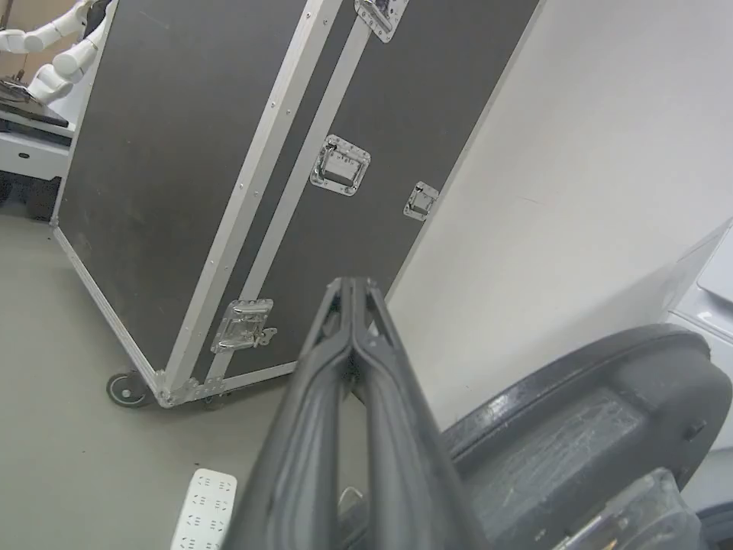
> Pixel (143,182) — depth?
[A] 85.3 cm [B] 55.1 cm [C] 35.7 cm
[A] 85.3 cm
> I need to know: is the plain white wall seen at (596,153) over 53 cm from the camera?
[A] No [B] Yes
[B] Yes
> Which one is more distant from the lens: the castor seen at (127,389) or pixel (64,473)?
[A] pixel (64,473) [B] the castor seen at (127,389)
[B] the castor seen at (127,389)
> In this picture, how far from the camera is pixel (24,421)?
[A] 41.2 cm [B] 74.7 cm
[B] 74.7 cm
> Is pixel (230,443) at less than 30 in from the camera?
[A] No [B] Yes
[A] No
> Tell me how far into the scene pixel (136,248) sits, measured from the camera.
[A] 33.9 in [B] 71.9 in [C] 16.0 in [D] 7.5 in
[A] 33.9 in
